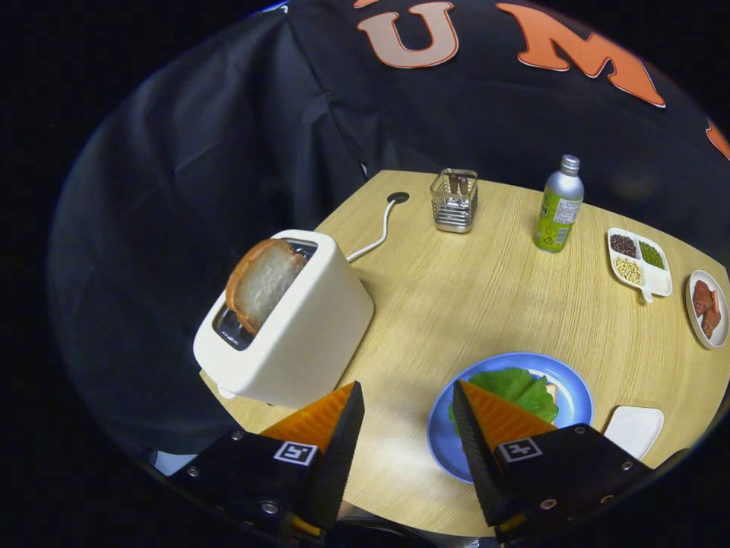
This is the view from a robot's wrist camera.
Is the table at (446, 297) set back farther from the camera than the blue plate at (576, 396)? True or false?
True
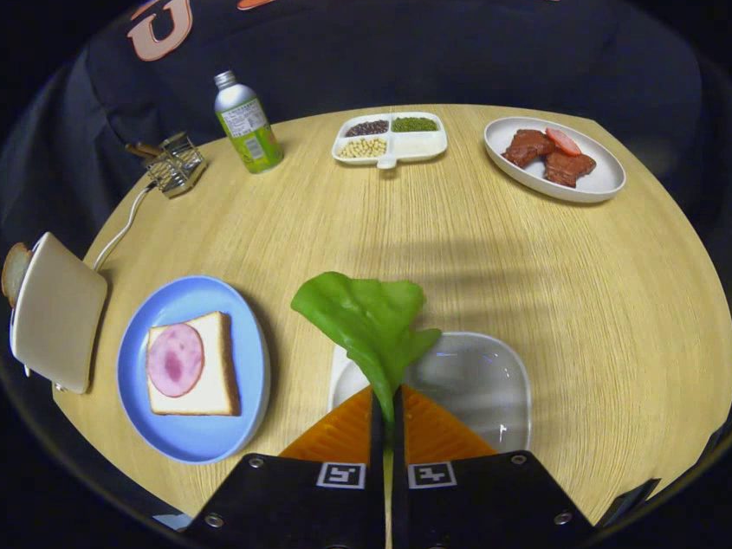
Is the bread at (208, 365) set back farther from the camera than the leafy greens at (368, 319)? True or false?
True
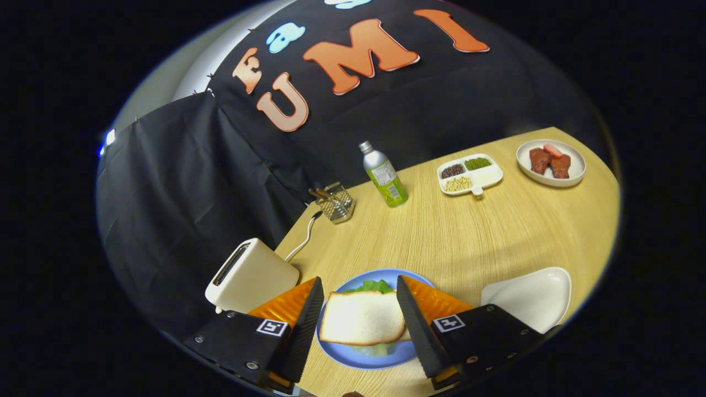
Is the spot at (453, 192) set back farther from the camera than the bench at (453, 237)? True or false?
True
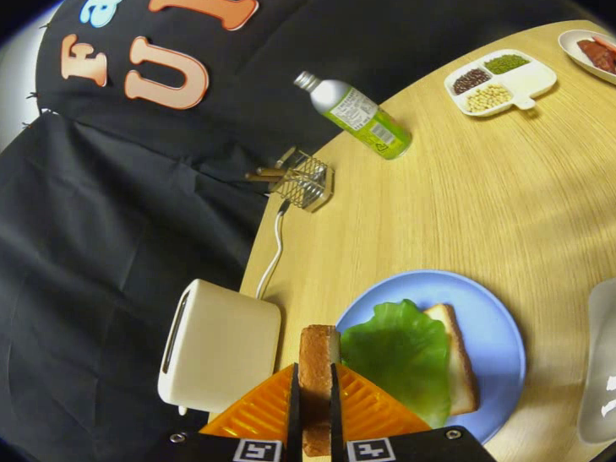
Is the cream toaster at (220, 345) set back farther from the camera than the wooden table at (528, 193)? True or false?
True
